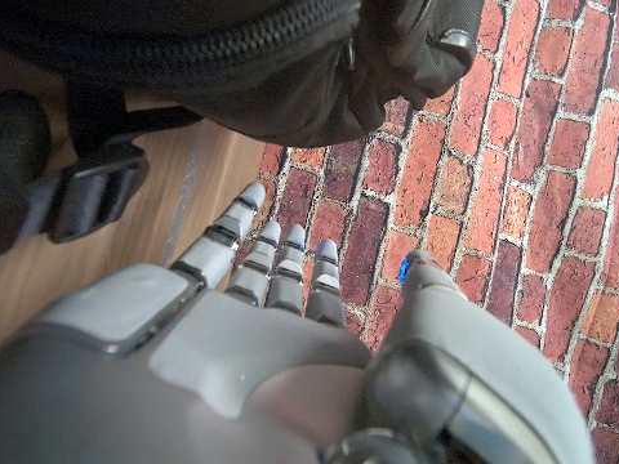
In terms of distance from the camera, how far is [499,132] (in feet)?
1.775

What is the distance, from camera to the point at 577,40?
0.551m

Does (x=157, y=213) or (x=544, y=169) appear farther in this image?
(x=544, y=169)

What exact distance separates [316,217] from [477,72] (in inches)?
15.33

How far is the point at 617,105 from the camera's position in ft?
1.791

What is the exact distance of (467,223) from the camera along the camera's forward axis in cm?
52.7

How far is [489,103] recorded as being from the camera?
0.540 meters

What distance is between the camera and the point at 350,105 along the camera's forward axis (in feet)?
0.631

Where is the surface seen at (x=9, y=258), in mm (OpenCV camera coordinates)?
(-118, 10, 114)

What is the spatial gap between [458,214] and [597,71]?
0.370 metres

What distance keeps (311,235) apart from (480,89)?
402 millimetres

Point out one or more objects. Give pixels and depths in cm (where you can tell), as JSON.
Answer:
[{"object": "strap buckle", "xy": [102, 187], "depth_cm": 10.6}, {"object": "backpack", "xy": [218, 65]}]

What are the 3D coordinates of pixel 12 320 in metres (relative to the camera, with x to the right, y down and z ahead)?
(-0.125, 0.035, 0.121)

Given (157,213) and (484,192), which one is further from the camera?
(484,192)

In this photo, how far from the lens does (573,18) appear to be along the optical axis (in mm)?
553

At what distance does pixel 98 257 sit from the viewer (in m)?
0.161

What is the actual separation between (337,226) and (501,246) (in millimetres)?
309
